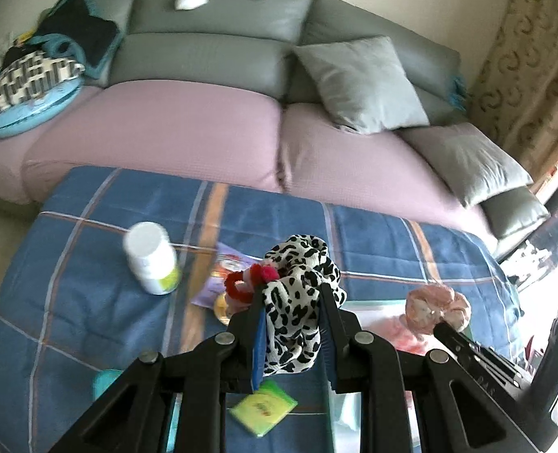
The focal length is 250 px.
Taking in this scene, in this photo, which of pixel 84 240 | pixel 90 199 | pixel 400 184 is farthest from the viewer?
pixel 400 184

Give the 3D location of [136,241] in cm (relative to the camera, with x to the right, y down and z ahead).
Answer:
(-15.7, 1.6, 24.4)

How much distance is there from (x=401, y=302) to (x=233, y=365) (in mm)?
359

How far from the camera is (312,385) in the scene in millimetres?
269

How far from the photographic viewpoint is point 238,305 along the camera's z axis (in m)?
0.13

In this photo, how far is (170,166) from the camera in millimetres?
476

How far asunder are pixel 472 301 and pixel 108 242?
0.69 meters

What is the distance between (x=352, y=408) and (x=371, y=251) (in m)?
0.28

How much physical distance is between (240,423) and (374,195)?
0.52 m

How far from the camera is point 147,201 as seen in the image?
0.39 metres

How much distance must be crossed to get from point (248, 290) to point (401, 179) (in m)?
0.63

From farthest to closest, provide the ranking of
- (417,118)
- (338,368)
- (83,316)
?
1. (417,118)
2. (83,316)
3. (338,368)

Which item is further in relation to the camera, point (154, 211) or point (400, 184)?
point (400, 184)

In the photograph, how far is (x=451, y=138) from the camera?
0.68 metres

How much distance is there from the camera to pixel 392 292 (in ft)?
1.26

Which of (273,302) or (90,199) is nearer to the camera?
(273,302)

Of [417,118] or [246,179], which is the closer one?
[246,179]

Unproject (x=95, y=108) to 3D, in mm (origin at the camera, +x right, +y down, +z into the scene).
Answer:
(-585, -371, 564)

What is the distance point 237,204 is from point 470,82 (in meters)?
1.62

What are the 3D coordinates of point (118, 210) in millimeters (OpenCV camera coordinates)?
(-273, -27, 360)

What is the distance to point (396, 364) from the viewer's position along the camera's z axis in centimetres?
5.9

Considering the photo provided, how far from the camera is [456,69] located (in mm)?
838

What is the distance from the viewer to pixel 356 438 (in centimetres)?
22.5
